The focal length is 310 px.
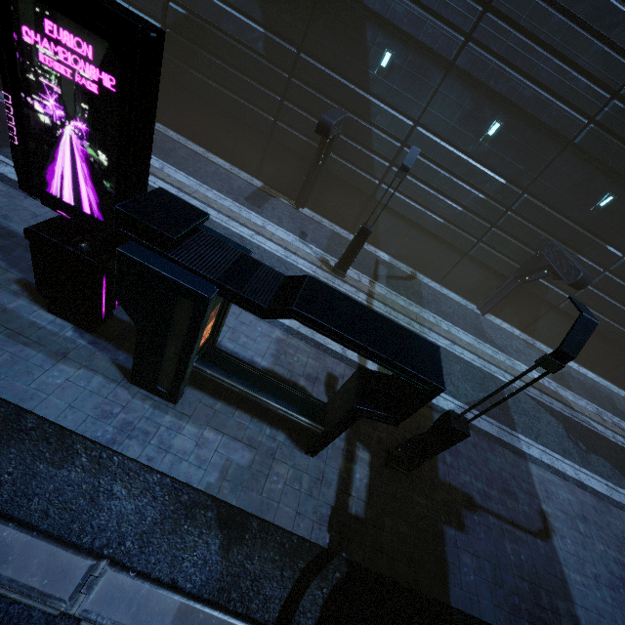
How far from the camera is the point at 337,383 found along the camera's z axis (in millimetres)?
9492

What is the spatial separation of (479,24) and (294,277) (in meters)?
13.5

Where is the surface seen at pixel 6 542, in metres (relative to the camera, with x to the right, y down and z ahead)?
(-4.69, 3.52, 4.79)

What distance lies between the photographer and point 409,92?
1355cm

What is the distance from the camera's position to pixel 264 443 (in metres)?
7.23

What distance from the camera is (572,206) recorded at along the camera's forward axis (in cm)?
1462

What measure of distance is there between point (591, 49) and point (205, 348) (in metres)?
17.0

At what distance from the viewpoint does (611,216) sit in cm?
1448

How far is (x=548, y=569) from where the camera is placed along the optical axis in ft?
27.1

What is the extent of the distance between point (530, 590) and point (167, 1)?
24.2 meters

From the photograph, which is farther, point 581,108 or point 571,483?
point 581,108

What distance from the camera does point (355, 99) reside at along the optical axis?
13.9m

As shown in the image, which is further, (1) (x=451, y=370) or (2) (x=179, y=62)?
(2) (x=179, y=62)

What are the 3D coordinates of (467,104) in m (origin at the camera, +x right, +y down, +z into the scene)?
(6.61, -8.87, 13.35)

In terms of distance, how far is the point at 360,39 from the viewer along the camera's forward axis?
42.4ft

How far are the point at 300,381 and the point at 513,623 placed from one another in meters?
7.15

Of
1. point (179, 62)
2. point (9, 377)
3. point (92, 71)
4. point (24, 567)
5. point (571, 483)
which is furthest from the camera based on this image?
point (179, 62)

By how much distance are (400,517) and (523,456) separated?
6376mm

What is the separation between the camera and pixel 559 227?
15.0m

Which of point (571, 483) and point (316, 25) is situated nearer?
point (571, 483)

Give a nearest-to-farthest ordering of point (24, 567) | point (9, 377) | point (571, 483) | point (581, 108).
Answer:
point (24, 567) < point (9, 377) < point (571, 483) < point (581, 108)

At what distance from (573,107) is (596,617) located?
1692 cm

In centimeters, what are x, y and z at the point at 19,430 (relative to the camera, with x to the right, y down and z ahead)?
(-546, 219, 581)
